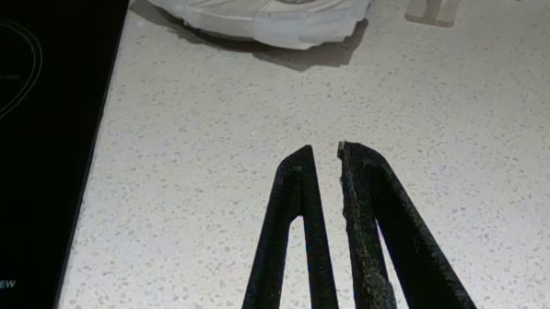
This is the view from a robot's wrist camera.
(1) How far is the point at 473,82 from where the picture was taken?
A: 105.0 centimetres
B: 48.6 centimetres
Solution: B
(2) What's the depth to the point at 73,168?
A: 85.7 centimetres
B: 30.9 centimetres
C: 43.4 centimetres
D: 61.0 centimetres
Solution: C
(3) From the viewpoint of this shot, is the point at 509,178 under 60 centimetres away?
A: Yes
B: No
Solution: A
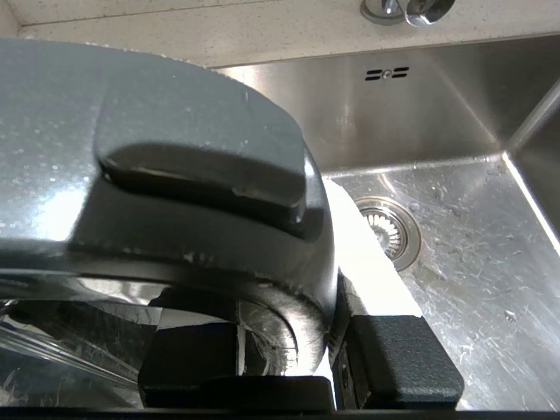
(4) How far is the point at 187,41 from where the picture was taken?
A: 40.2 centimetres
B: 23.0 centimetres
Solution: A
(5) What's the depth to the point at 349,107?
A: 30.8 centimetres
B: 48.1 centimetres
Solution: B
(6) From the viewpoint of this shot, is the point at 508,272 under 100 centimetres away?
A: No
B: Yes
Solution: B
